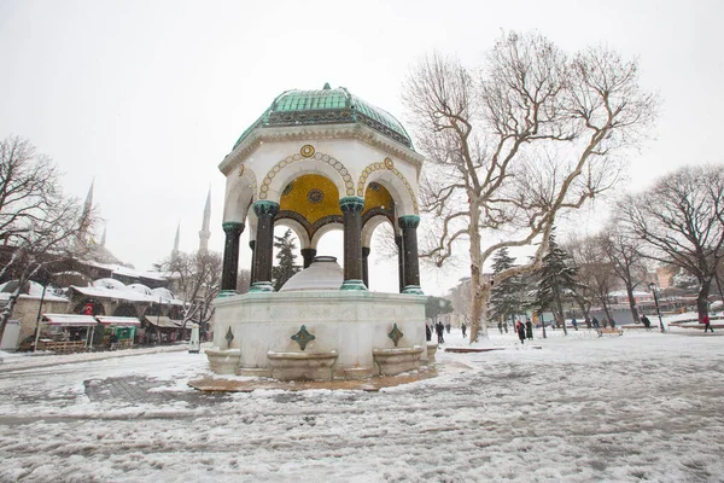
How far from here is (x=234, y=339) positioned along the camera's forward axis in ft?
25.1

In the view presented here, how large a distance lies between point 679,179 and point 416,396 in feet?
111

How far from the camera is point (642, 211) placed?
29.0m

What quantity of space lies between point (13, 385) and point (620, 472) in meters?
10.5

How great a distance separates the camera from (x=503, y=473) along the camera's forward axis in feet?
8.32

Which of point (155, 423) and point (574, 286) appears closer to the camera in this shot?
point (155, 423)

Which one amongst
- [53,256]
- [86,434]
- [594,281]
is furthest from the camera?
[594,281]

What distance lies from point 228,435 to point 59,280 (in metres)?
37.2

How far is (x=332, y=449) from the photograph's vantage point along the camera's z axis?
3.12m

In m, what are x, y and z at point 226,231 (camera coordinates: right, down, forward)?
(-3.71, -0.28, 9.40)

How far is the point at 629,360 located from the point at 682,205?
26.9 m

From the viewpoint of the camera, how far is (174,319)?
47969 millimetres

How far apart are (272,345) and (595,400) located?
562 centimetres

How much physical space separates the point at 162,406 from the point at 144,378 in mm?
3537

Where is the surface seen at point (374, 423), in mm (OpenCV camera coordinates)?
(143, 2046, 3877)

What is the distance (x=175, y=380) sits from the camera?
23.4ft

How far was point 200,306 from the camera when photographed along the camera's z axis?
1572 inches

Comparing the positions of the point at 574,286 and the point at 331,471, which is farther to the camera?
the point at 574,286

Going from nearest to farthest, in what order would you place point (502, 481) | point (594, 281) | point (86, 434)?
1. point (502, 481)
2. point (86, 434)
3. point (594, 281)

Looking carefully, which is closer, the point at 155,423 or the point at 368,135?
the point at 155,423

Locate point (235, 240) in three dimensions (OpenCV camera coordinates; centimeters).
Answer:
(-348, -2, 948)

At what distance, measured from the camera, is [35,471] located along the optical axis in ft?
8.81

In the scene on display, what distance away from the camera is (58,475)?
8.63ft
